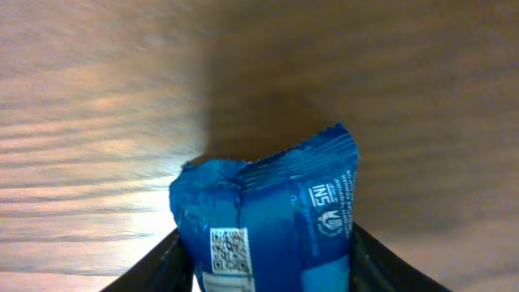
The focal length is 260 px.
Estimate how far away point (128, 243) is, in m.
0.108
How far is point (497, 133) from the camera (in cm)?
8.7
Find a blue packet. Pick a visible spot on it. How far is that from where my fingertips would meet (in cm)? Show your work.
Where the fingertips would meet: at (256, 241), depth: about 9.5 cm
Blue packet: at (262, 211), depth: about 6.9 cm
Forward = object depth - fingertip depth = 6.9 - 9.5 = -2.6 cm
Right of the fingertips: about 0.2 cm
Down from the fingertips: about -1.7 cm
Total distance = sqrt(forward^2 + right^2 + down^2) = sqrt((-2.6)^2 + 0.2^2 + (-1.7)^2) = 3.1 cm
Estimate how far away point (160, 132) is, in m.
0.094
